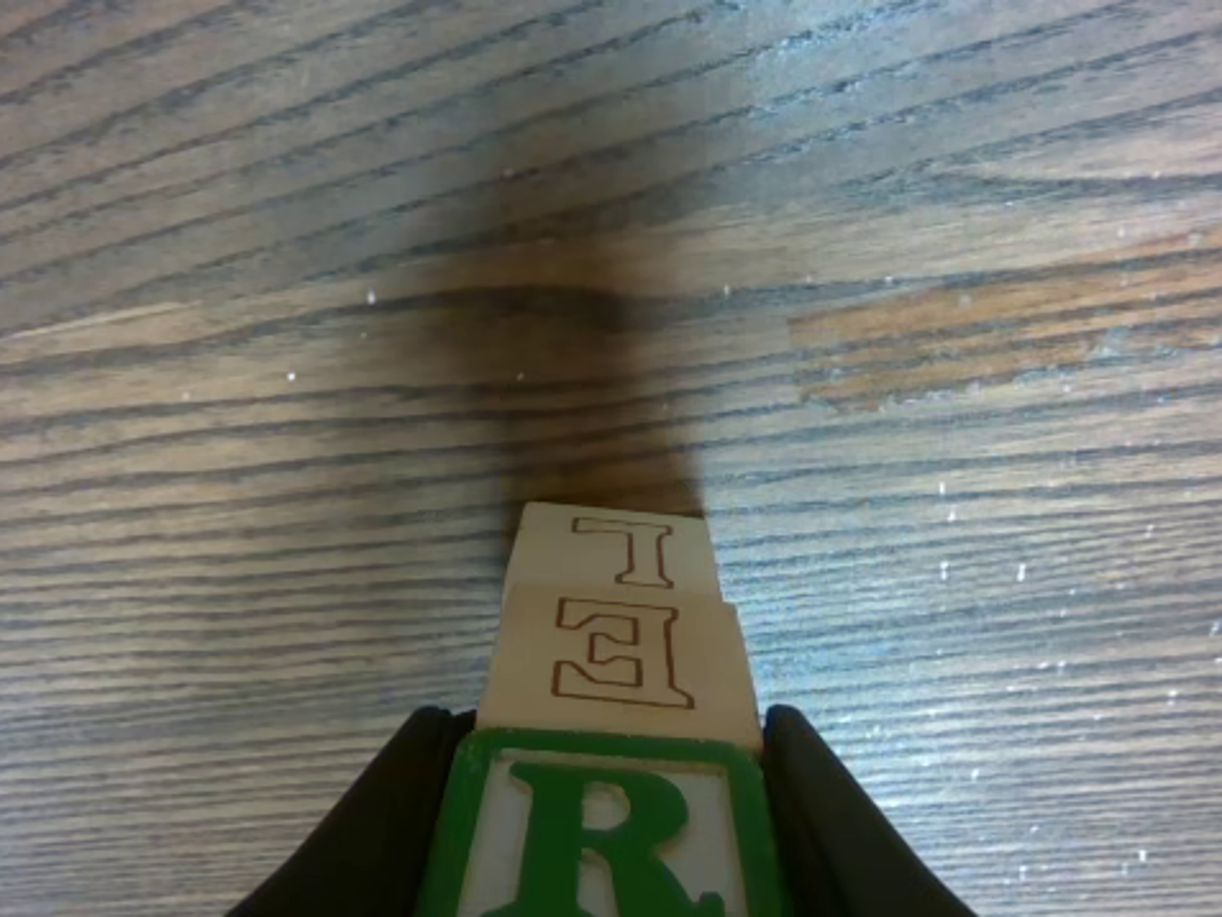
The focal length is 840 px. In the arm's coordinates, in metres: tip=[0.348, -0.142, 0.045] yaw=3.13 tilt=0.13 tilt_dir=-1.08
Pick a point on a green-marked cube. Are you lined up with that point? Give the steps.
Green-marked cube: at (600, 828)
Going straight down, the gripper lands at: (599, 559)
Error right in the picture ≈ 0.004 m
Error up in the picture ≈ 0.011 m, after correcting for the viewing angle (in raw pixels, the point is below the landing spot)
Picture right, in the arm's axes = (cos(yaw), sin(yaw)) = (cos(3.13), sin(3.13)) = (-1.000, 0.012)
Picture up, in the arm's axes = (-sin(yaw), cos(yaw)) = (-0.012, -1.000)
Move = error right · picture right + error up · picture up = 0.004 · (-1.000, 0.012) + 0.011 · (-0.012, -1.000) = (-0.004, -0.011) m
Goal = tip + move = (0.348, -0.142) + (-0.004, -0.011) = (0.344, -0.153) m
Distance to move = √((-0.004)² + (-0.011)²) = 0.012 m
Lined up (within 0.02 m)? 0.012 < 0.02, so yes
